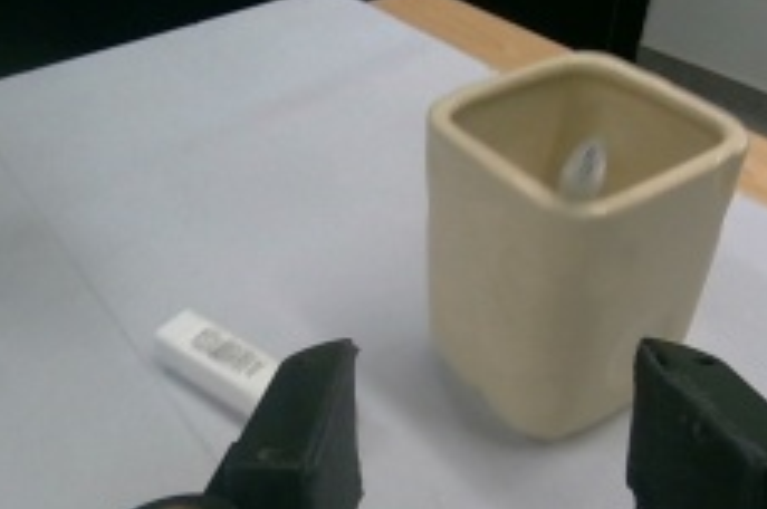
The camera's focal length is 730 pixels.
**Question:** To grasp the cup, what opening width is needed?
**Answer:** 9.6 centimeters

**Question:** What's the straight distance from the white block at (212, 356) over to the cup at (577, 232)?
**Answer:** 15.1 centimeters

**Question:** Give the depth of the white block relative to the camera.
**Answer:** 27.8 centimeters

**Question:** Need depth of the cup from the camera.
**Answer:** 19.7 centimeters

